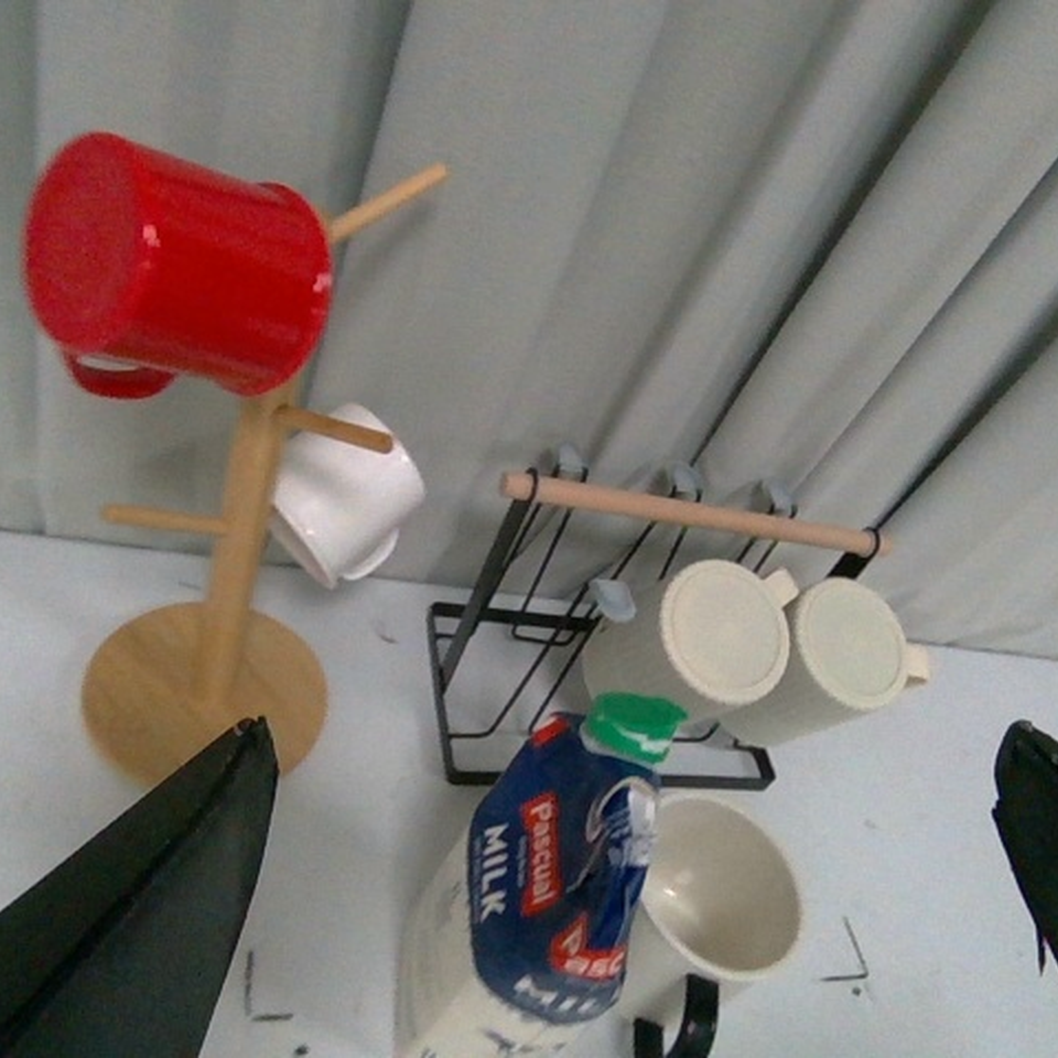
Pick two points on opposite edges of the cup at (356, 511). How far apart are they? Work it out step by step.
Actual size: about 6.8 cm
Edge pixels: (274, 508), (409, 514)
Size in pixels = sqrt((409 - 274)^2 + (514 - 508)^2) = 135 px
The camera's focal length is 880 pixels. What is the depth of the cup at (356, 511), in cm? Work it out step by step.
Depth = focal length * actual size / size in pixels = 880 * 6.8 / 135 = 44.3 cm
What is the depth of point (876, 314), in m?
0.467
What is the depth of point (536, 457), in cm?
52.1
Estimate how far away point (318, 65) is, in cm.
33.7
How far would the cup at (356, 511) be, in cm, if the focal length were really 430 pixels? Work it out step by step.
Depth = focal length * actual size / size in pixels = 430 * 6.8 / 135 = 21.7 cm
